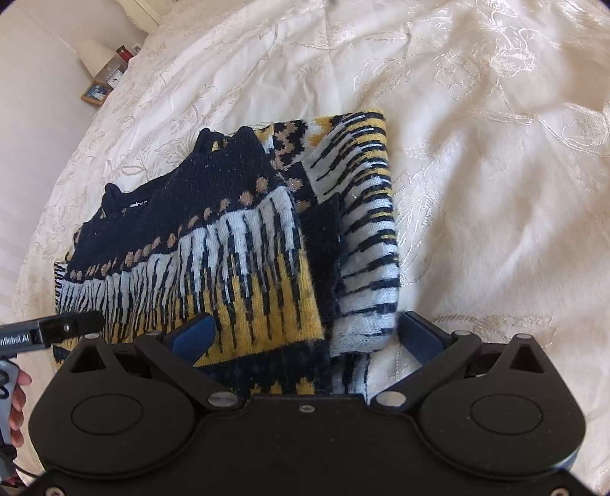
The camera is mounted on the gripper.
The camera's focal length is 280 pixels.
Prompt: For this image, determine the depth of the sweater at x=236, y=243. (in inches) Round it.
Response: Estimated at 6 in.

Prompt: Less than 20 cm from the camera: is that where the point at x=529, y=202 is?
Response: yep

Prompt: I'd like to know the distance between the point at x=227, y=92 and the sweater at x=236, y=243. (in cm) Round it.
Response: Roughly 22 cm.

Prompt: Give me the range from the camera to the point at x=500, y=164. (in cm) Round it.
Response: The depth is 12 cm.

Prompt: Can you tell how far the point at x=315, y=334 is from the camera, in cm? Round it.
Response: 12 cm, roughly.

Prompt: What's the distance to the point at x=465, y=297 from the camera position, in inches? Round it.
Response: That's 5 in.

